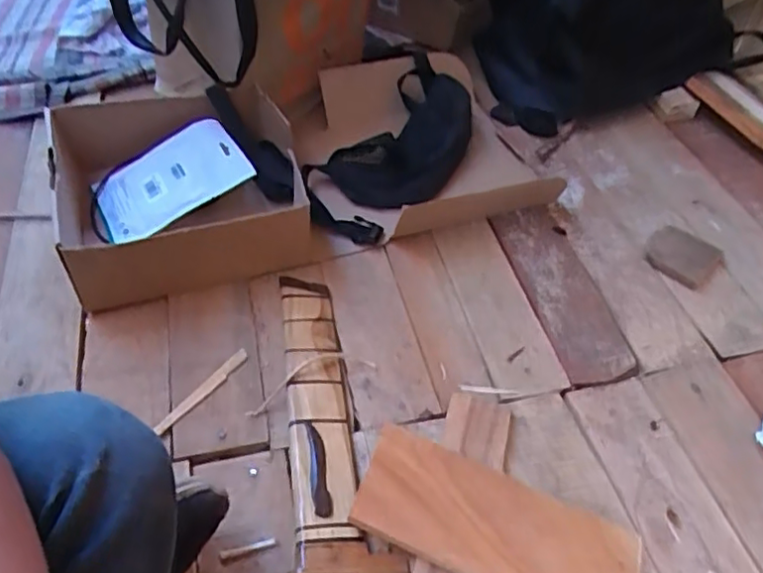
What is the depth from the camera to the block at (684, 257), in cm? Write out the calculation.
Edges: (649, 237), (713, 274)
Physical span across the view ≈ 9.1 cm
Apparent span = sqrt((713 - 649)^2 + (274 - 237)^2) = 74 px
Focal length ≈ 620 px
Distance = focal length * physical span / apparent span = 620 * 9.1 / 74 = 76.2 cm
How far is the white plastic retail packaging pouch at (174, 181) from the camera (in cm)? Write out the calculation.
Edges: (93, 230), (239, 146)
Physical span across the view ≈ 21.3 cm
Apparent span = sqrt((239 - 93)^2 + (230 - 146)^2) = 168 px
Distance = focal length * physical span / apparent span = 620 * 21.3 / 168 = 78.6 cm
